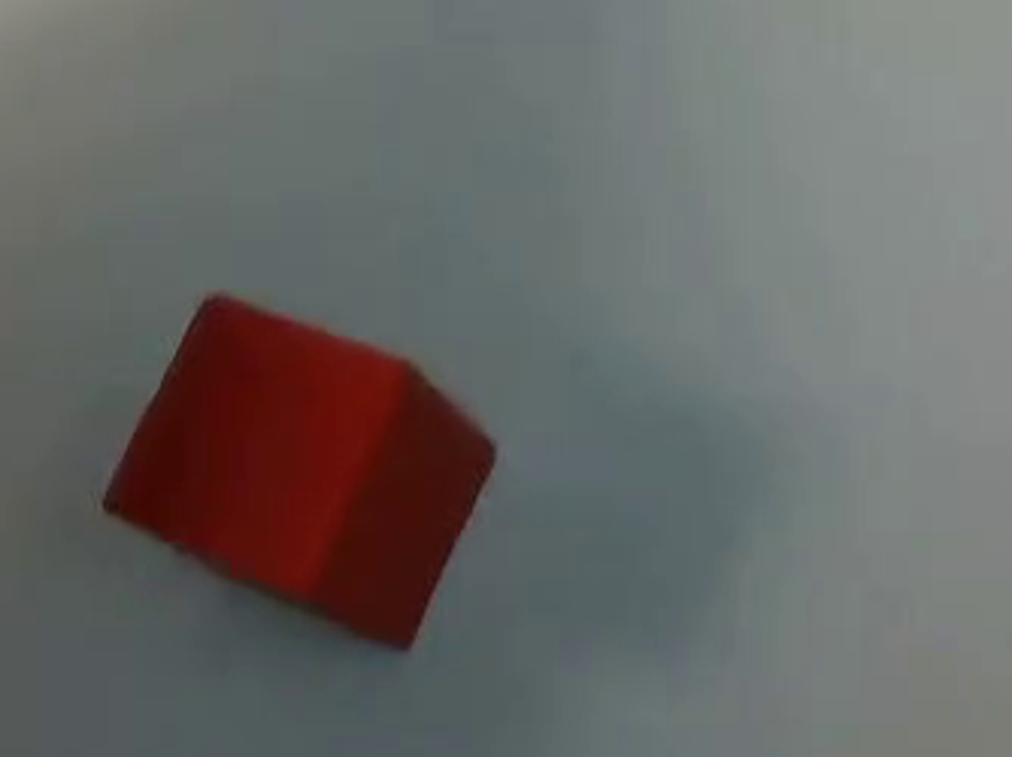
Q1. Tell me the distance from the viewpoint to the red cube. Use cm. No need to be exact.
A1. 34

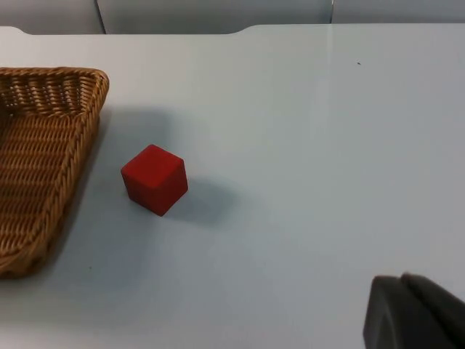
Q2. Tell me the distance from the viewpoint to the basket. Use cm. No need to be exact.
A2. 60

